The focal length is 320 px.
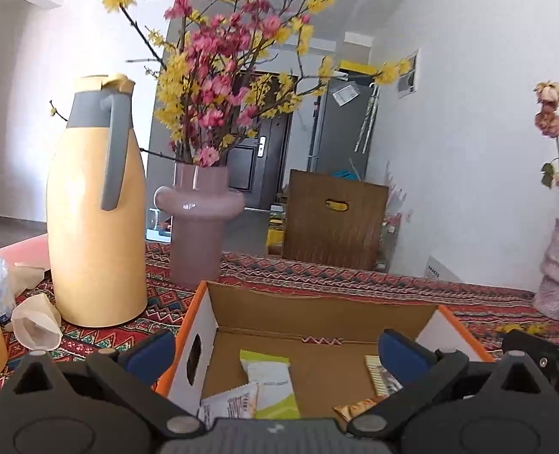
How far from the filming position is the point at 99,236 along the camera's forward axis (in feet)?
1.052

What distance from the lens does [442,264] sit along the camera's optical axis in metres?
1.433

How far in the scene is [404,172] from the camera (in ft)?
6.920

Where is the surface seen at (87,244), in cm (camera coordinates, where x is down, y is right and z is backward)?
(1.5, -21.8, -31.6)

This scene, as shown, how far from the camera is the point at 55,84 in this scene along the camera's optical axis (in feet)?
7.543

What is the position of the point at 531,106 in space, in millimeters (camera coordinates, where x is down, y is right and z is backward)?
(-473, 930, -848)

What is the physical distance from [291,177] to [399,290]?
720 millimetres

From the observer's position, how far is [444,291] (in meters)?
0.642

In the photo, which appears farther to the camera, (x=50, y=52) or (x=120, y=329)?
(x=50, y=52)

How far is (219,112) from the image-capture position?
38.9 centimetres

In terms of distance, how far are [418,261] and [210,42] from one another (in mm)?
1701

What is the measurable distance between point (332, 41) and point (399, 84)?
2.061 m

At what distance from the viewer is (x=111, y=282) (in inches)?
13.44

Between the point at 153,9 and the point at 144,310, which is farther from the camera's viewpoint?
the point at 153,9

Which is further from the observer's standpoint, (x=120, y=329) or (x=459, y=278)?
(x=459, y=278)

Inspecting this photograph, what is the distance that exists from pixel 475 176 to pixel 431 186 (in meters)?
0.433

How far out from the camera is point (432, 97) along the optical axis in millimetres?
1709

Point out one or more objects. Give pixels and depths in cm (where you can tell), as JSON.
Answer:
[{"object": "open cardboard box", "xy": [324, 310], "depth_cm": 39.2}, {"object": "white packet", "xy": [230, 404], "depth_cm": 23.9}, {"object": "brown wrapper", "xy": [360, 409]}, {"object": "tall yellow thermos", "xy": [96, 208], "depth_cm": 31.1}]
